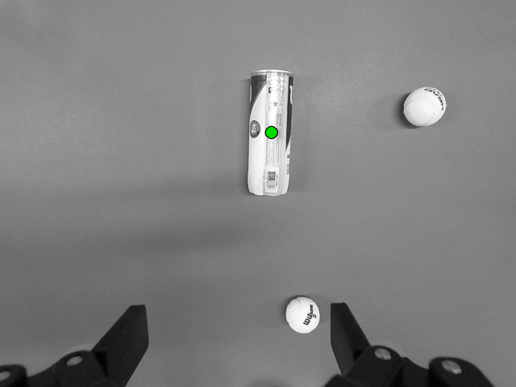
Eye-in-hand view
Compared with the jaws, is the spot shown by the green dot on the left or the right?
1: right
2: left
1
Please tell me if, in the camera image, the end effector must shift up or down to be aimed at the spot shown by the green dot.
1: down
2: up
2
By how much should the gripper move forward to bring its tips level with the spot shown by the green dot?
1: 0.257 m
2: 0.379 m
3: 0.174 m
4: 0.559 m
2
